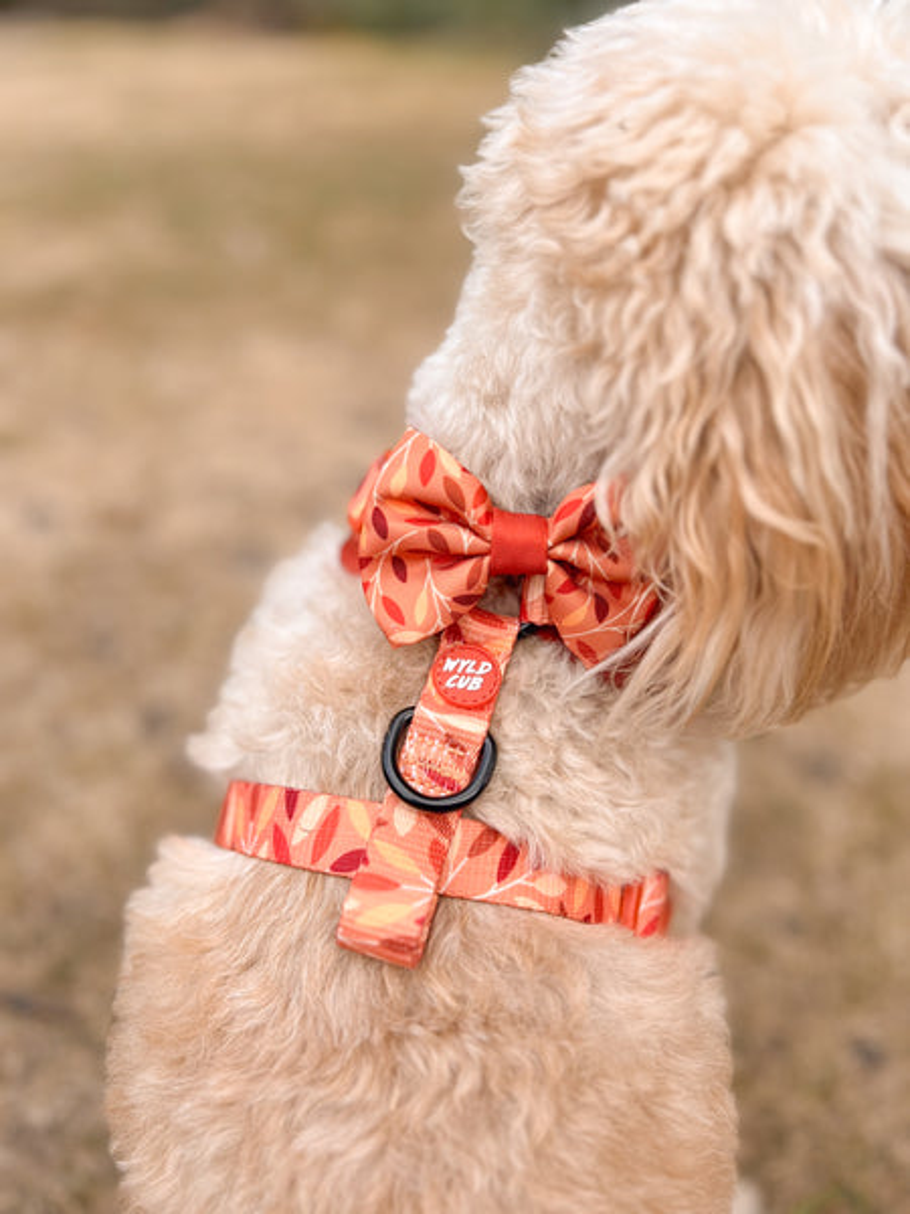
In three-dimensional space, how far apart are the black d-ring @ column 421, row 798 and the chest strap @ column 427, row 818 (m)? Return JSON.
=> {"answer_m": 0.009}
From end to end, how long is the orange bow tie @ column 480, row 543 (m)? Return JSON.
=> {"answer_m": 0.118}
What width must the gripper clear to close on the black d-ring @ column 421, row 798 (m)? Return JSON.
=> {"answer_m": 0.039}
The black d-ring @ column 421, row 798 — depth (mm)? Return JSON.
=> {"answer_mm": 595}
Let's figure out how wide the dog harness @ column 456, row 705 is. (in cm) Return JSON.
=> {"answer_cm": 17.7}
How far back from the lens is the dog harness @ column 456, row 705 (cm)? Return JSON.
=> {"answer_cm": 60.5}
